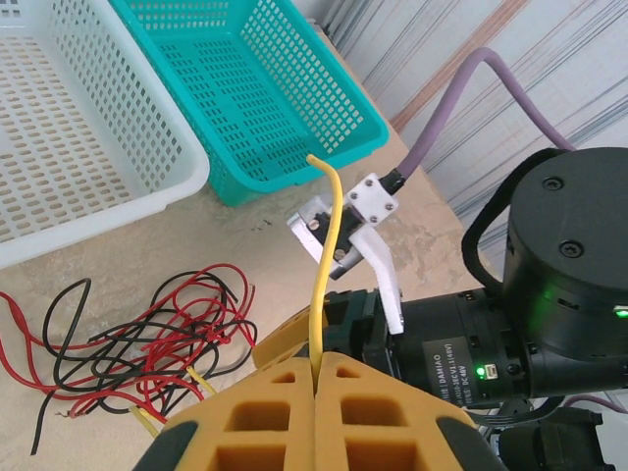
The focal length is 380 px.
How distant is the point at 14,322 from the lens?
322mm

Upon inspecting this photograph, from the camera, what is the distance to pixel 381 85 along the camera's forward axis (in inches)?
31.52

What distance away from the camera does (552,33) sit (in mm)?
570

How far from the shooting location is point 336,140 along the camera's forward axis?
57.6cm

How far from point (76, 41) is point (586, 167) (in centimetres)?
49.9

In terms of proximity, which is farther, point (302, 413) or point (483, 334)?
point (483, 334)

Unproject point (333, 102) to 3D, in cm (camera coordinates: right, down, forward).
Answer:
(3.4, -19.1, 56.0)

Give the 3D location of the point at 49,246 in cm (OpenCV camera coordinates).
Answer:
(-18.5, 1.0, 26.8)

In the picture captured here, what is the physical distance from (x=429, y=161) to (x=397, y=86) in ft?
0.540

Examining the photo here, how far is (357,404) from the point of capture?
0.236 feet

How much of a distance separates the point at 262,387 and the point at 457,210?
2.515 feet

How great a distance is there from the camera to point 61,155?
398 millimetres

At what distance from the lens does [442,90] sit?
0.716 m

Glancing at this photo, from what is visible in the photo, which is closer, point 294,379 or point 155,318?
point 294,379

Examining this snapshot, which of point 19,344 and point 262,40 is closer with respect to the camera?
point 19,344

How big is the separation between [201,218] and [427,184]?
0.432m

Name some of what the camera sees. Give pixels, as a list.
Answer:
- yellow cable (329, 244)

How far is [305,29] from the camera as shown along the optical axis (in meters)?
0.552
